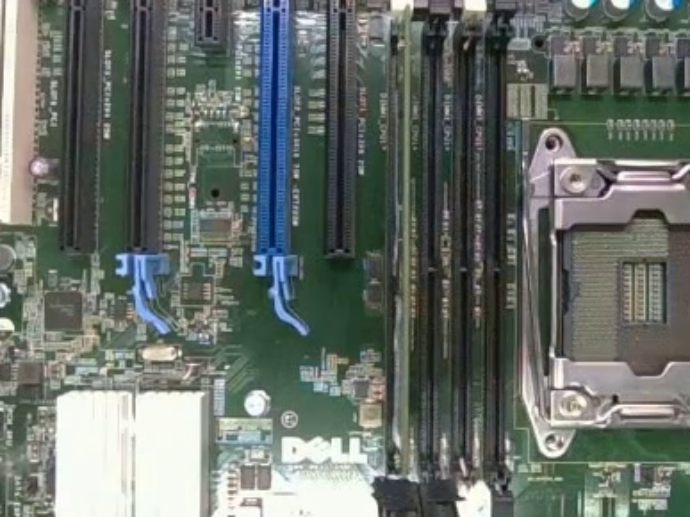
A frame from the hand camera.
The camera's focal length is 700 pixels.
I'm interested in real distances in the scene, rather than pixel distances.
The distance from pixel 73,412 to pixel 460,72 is 15.8cm.
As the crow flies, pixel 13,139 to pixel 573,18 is 17.8cm.
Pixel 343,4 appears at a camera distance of 22.0cm.
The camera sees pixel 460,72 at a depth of 21.9cm.
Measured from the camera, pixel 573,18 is 22.0cm away.
